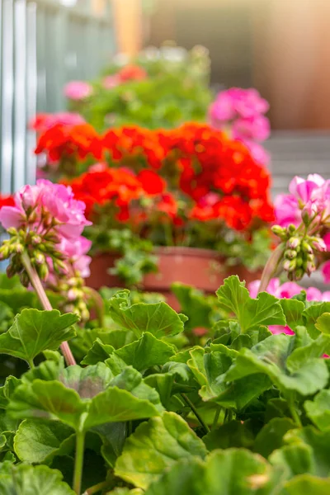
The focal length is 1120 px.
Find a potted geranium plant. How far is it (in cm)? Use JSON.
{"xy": [167, 204], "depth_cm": 210.5}
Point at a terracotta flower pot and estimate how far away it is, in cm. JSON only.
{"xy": [174, 271], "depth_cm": 203.9}
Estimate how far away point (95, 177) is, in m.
2.03
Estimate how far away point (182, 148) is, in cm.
214.9
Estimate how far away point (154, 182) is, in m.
2.12
